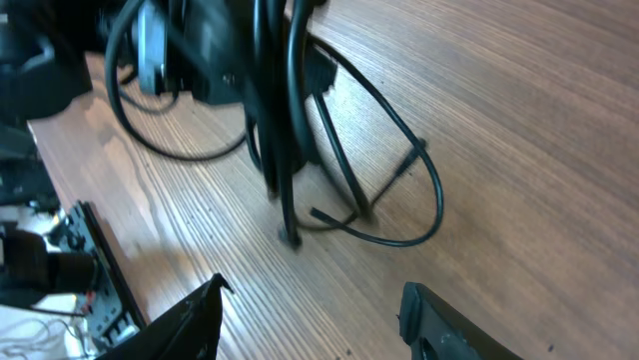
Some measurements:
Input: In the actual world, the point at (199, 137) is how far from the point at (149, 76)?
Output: 34.4 centimetres.
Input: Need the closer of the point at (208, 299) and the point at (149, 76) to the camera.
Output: The point at (208, 299).
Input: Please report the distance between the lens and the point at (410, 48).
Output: 40.4 centimetres.
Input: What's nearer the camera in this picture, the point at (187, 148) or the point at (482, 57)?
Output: The point at (482, 57).
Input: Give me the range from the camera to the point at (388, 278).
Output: 34.7 centimetres.
